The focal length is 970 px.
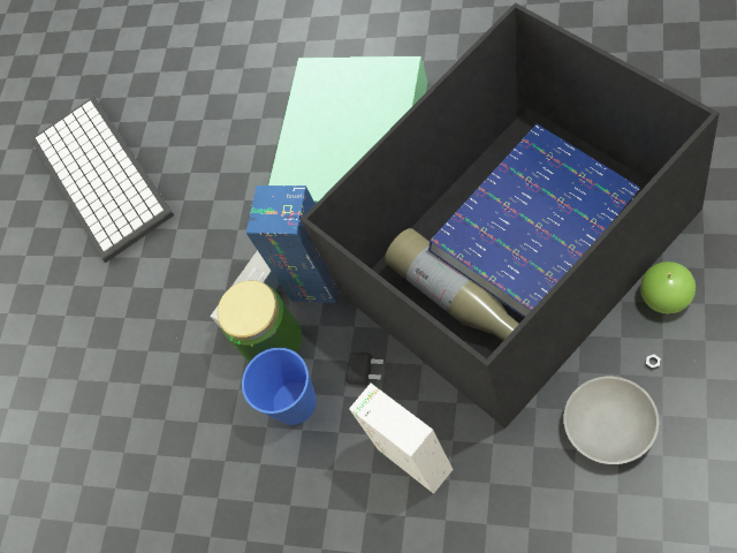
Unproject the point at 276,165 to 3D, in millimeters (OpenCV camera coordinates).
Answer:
(-134, -163, 1415)

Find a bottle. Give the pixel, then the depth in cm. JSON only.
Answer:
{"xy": [447, 286], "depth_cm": 125.8}

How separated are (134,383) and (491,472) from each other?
52.5 cm

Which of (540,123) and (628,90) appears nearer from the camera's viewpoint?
(628,90)

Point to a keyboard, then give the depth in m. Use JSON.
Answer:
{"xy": [101, 179], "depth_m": 1.542}

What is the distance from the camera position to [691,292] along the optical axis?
3.997 ft

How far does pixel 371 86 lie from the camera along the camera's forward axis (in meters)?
1.442

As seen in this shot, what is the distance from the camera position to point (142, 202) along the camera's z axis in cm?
150.3

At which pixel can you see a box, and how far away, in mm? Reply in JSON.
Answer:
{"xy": [289, 243], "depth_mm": 1215}

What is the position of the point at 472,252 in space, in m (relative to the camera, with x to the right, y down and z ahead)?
(0.133, -0.030, 1.247)

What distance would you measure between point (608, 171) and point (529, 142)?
0.368ft

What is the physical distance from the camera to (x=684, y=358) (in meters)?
1.228

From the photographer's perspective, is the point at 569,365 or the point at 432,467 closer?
the point at 432,467

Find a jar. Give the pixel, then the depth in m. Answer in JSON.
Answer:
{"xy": [257, 319], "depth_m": 1.247}

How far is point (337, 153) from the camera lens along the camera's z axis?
1401 mm

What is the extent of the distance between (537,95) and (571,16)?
0.631ft

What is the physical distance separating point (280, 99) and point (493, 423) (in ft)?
2.100

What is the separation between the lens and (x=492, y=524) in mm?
1187

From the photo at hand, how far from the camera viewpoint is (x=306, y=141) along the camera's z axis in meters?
1.423

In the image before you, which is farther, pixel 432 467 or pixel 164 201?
pixel 164 201

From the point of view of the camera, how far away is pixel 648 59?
1.436 metres
